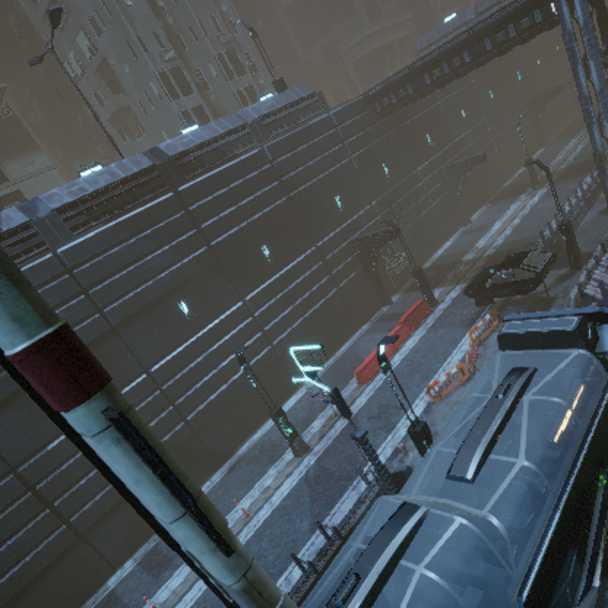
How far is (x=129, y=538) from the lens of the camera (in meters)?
20.0

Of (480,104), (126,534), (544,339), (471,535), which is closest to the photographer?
(471,535)

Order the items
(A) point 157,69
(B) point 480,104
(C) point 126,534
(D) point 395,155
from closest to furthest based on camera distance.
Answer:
(C) point 126,534 < (D) point 395,155 < (A) point 157,69 < (B) point 480,104

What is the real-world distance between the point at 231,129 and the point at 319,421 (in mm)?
15857

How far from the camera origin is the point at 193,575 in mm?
16662

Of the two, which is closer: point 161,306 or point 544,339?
point 544,339

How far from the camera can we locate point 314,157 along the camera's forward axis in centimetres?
2879

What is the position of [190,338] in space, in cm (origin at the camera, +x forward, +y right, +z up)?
(2294, -526, -177)

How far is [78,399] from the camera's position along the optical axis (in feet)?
23.6

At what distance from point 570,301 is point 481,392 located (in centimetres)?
1044

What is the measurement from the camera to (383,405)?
20175 mm

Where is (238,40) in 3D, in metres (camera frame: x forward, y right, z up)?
(45.71, -5.49, 23.50)

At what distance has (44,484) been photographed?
60.3ft

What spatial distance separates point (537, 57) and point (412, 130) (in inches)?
1014

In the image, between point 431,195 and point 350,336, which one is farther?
point 431,195

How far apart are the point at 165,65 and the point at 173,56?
899 millimetres

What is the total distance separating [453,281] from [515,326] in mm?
17982

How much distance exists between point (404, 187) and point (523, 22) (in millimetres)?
11976

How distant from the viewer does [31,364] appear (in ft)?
23.0

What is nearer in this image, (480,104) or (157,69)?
(157,69)

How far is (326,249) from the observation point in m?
28.5

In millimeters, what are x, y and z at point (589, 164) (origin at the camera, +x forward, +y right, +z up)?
(35308, 22217, 10656)

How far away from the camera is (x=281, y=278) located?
26.2 metres
